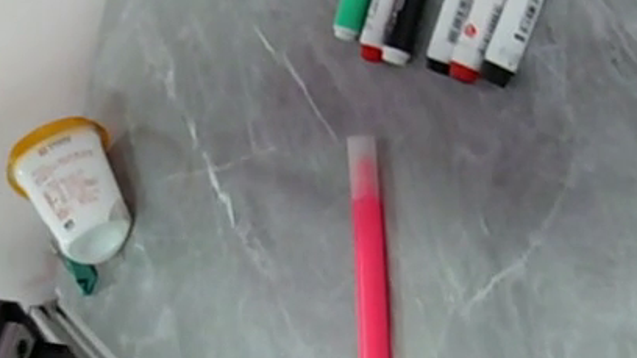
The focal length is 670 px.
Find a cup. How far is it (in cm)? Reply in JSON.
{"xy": [69, 193], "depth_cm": 53.1}
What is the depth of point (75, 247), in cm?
53.2
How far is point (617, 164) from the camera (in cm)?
24.3
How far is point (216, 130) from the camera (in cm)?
47.0
